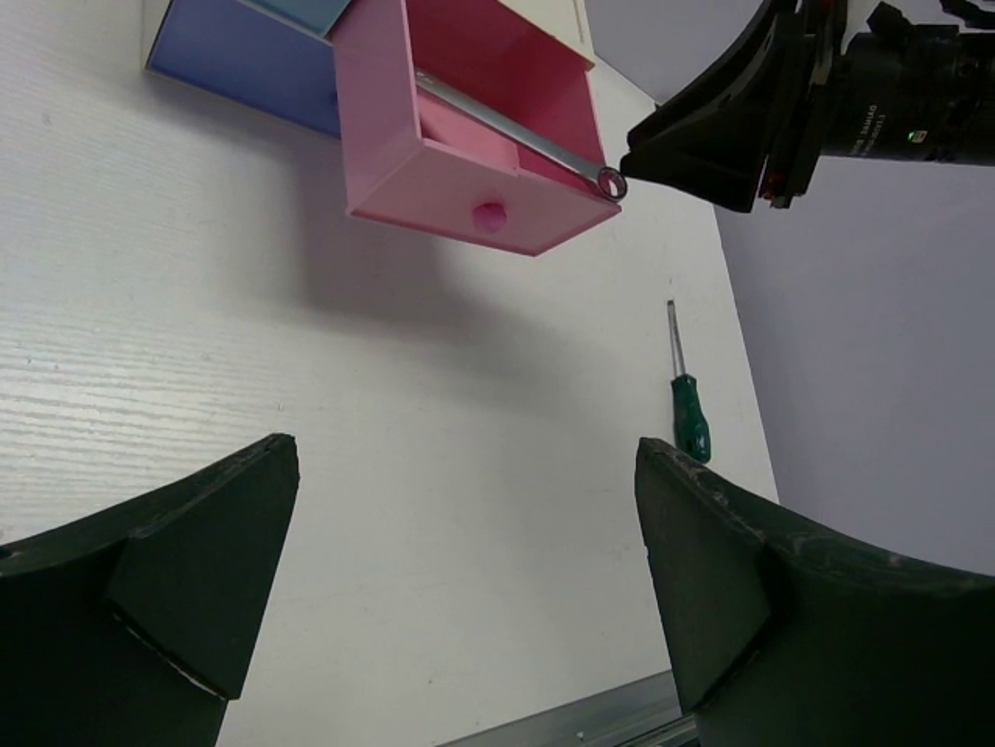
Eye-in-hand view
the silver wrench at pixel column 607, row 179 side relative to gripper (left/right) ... Right.
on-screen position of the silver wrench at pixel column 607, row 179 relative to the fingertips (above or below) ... Above.
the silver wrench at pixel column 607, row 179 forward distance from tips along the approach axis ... 25 cm.
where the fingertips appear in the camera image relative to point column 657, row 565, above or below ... Above.
